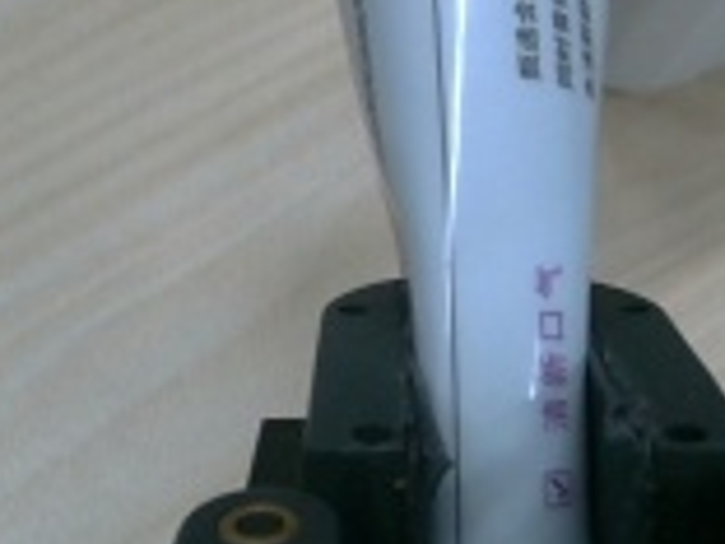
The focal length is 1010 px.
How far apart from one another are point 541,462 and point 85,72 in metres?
0.16

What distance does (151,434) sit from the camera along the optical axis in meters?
0.19

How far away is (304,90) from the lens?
22.0 cm

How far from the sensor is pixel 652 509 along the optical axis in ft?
0.23

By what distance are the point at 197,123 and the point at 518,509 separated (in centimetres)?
14.8

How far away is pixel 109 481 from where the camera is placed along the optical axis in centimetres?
18.9

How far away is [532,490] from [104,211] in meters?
0.14

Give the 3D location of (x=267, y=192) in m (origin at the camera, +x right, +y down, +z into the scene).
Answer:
(-0.019, -0.016, 0.211)

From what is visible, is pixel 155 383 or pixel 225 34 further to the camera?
pixel 225 34

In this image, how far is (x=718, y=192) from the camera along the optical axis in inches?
8.64

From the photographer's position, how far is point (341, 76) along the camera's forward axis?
0.729 ft

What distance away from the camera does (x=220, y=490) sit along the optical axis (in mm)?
190

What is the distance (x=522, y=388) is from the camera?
3.45 inches

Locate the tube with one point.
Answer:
(490, 174)

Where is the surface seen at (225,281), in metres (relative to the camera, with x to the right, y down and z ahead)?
(-0.027, 0.002, 0.204)

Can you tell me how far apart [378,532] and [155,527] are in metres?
0.12

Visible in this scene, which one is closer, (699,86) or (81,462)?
(81,462)

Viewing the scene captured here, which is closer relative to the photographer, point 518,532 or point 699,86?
point 518,532
